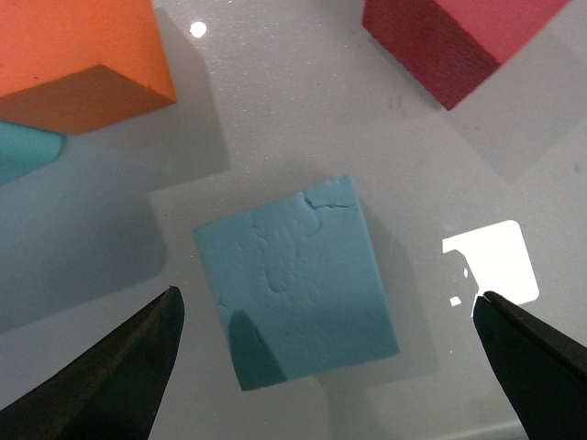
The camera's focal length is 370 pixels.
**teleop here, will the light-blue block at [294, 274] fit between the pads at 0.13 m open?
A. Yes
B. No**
A

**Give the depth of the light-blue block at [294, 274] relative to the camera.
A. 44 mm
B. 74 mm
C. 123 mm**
C

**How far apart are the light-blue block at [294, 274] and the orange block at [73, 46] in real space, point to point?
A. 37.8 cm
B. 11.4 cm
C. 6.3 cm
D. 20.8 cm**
B

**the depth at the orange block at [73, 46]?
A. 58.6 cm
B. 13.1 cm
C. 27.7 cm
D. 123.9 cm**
B

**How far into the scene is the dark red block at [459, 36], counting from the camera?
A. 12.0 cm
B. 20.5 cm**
A

